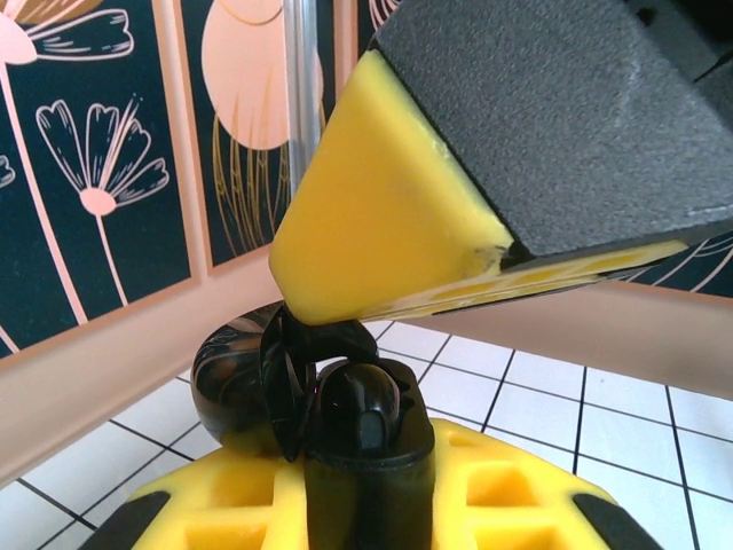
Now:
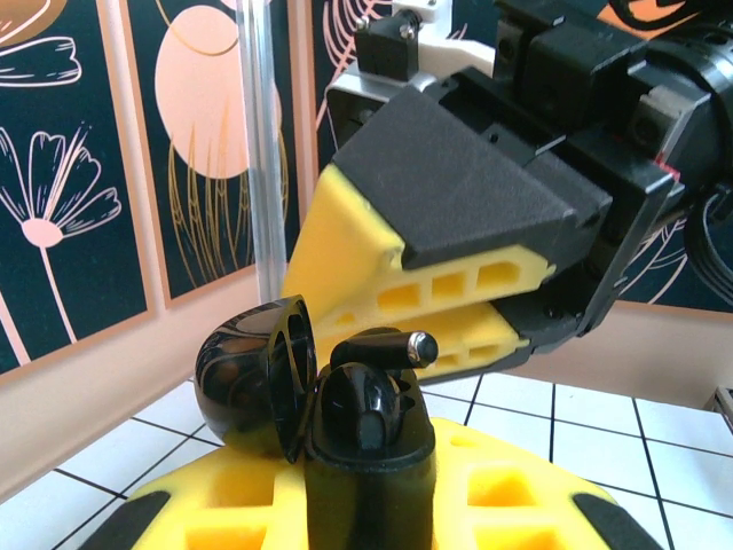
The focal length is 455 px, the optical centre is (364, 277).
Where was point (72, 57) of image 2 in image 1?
[125, 30]
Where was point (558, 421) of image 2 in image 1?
[587, 404]
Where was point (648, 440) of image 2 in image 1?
[679, 429]
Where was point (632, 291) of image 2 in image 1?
[674, 278]
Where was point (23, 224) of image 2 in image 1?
[81, 193]
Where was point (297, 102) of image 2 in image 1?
[339, 73]
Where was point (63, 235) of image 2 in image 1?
[116, 204]
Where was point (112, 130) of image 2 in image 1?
[161, 101]
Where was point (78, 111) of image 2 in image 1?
[130, 84]
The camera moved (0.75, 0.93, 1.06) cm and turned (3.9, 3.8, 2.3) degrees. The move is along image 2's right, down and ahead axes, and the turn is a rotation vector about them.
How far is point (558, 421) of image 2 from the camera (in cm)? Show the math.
Same point in image 1: (587, 404)
Lens distortion: small
Without the rotation = (587, 404) rotated by (-3.9, -3.8, -2.3) degrees = (560, 425)
Shift in y = 425 − 421 = 4 px, too small to triangulate
Depth by eye ≈ 56.3 cm
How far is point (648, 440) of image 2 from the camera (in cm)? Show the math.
Same point in image 1: (679, 429)
Lens distortion: small
Without the rotation = (679, 429) rotated by (-3.9, -3.8, -2.3) degrees = (649, 445)
Shift in y = 445 − 440 = 5 px, too small to triangulate
Depth by eye ≈ 52.5 cm
